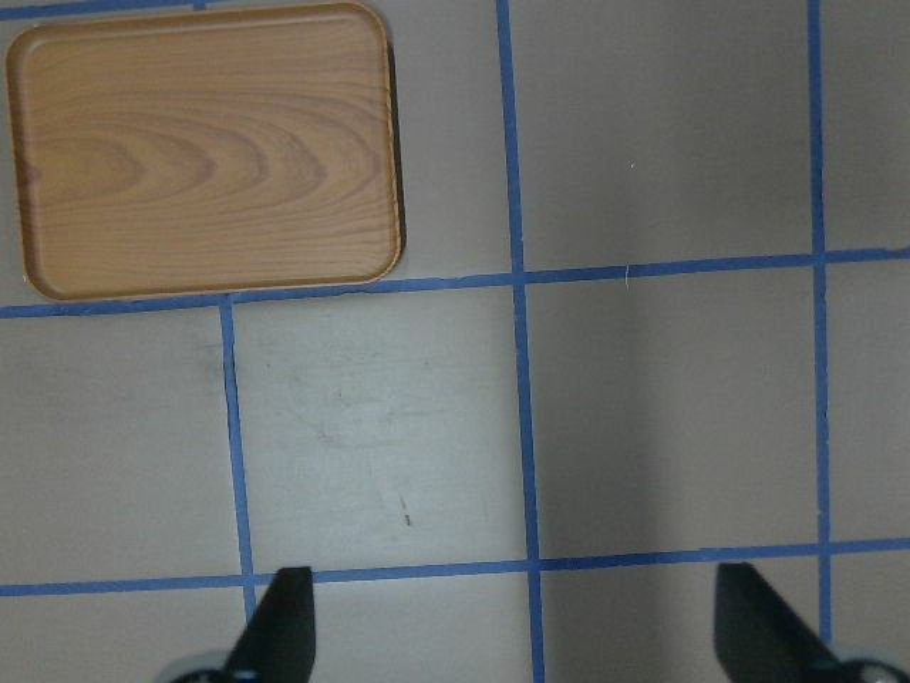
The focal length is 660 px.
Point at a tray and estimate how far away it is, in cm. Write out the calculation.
Location: (204, 150)
Edges: (16, 165), (392, 139)
Span in pixels = √((392 − 16)² + (165 − 139)²) = 377 px
Physical span ≈ 30.7 cm
Distance = focal length × physical span ÷ span in pixels = 660 × 30.7 ÷ 377 = 53.7 cm
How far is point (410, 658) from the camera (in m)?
0.558
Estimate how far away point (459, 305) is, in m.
0.536
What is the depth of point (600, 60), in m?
0.519
